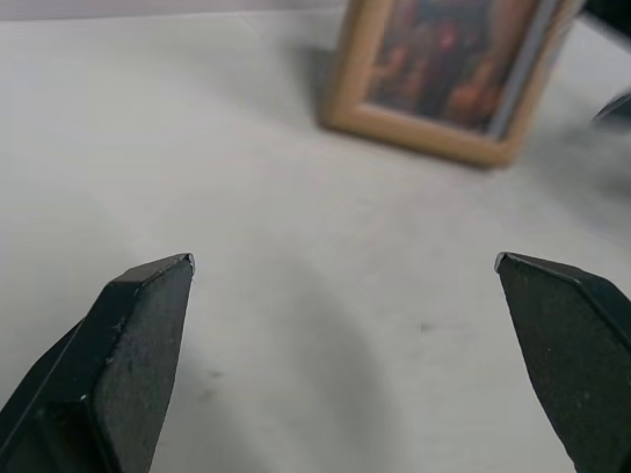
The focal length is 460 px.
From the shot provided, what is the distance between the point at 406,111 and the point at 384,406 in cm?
16.1

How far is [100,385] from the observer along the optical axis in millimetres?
60

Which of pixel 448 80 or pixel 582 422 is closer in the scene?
pixel 582 422

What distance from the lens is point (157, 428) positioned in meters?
0.08

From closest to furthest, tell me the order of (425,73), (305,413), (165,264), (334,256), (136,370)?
(136,370)
(165,264)
(305,413)
(334,256)
(425,73)

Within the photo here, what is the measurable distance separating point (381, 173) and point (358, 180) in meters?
0.02

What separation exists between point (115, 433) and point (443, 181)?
0.22 m

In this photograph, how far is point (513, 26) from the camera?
0.24m

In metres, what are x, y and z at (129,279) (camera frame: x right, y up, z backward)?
(-0.032, -0.008, -0.079)

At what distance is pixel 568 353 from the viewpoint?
7.8 centimetres

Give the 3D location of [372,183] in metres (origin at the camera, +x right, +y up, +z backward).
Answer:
(0.029, 0.026, -0.230)

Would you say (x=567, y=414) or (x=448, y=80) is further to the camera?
(x=448, y=80)

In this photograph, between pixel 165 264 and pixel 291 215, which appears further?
pixel 291 215

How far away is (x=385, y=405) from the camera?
0.15m

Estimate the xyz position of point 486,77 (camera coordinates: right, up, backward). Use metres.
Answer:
(0.093, 0.087, -0.250)

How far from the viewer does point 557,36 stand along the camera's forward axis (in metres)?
0.25

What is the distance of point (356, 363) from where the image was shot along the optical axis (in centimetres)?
15.5

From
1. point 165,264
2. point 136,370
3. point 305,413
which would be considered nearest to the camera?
point 136,370

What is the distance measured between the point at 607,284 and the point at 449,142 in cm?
18.9

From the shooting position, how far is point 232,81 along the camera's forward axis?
0.26 meters

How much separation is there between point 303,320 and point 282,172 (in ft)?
0.27

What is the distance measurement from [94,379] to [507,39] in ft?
0.86

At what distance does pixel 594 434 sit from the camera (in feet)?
0.23
